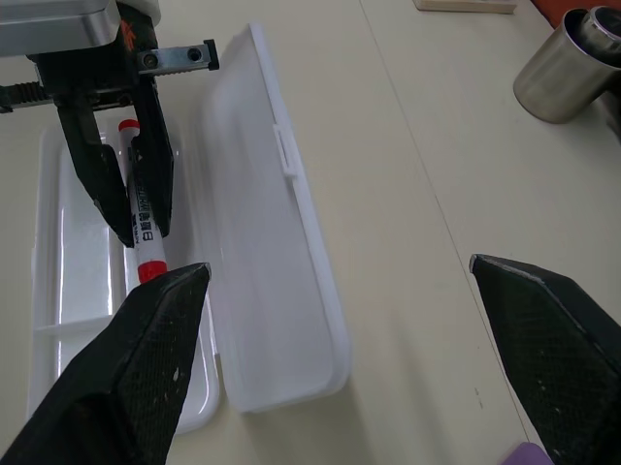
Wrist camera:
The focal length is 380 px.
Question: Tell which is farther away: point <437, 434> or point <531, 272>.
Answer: Point <437, 434>.

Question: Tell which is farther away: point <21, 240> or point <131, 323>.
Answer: Point <21, 240>.

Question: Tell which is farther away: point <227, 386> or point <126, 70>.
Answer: Point <227, 386>.

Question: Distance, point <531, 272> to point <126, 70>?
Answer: 0.181 m.

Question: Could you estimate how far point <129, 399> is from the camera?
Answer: 0.058 m.

